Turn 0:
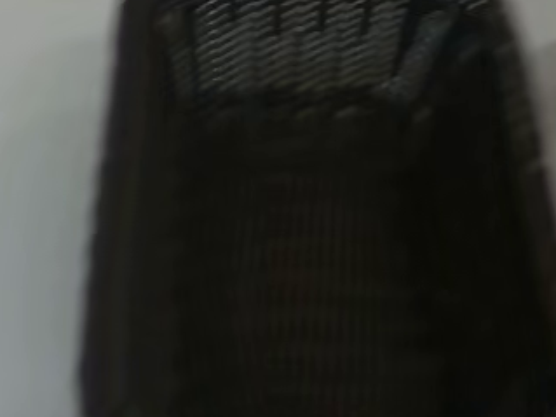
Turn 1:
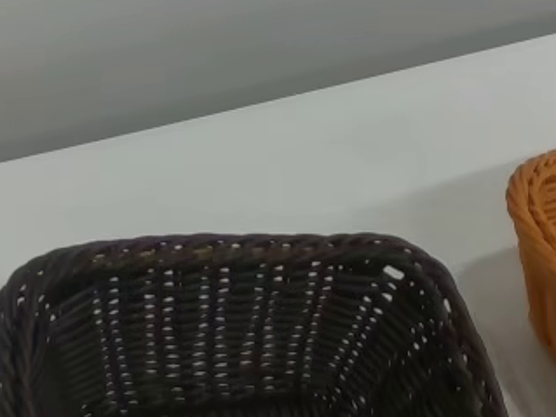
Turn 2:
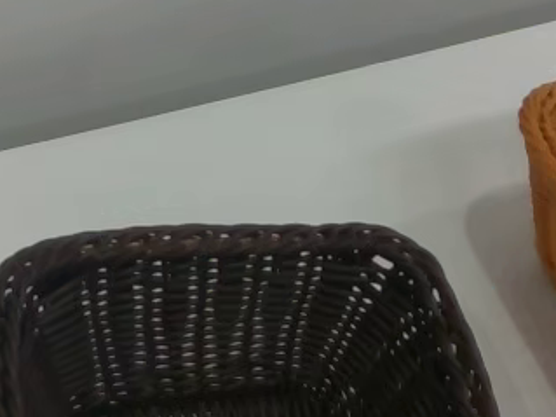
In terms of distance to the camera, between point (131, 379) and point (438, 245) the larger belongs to point (438, 245).
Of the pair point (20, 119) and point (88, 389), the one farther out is point (20, 119).
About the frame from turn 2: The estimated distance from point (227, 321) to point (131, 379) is 6 centimetres.
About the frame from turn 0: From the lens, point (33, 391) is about 52 centimetres away.
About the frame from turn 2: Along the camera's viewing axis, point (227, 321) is 50 centimetres out.
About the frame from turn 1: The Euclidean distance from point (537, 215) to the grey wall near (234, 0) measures 28 centimetres.
